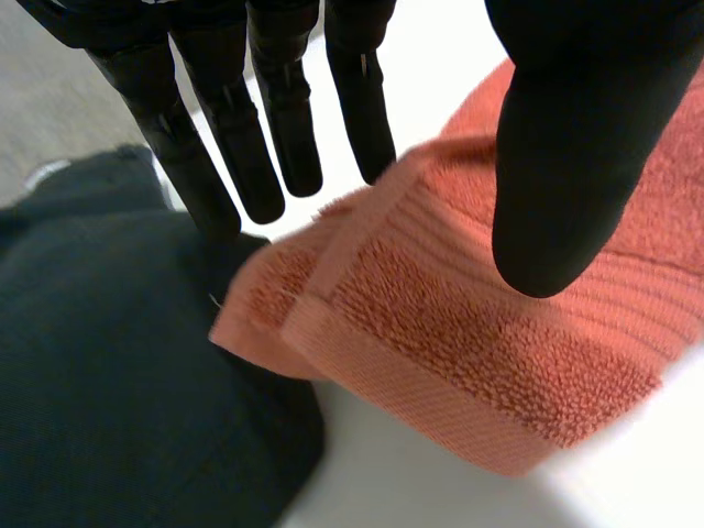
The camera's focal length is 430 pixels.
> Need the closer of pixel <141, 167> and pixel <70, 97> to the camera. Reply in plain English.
Pixel <141, 167> is closer to the camera.
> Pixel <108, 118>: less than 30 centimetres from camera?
No
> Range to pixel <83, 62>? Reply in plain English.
I'd say 54.7 centimetres.
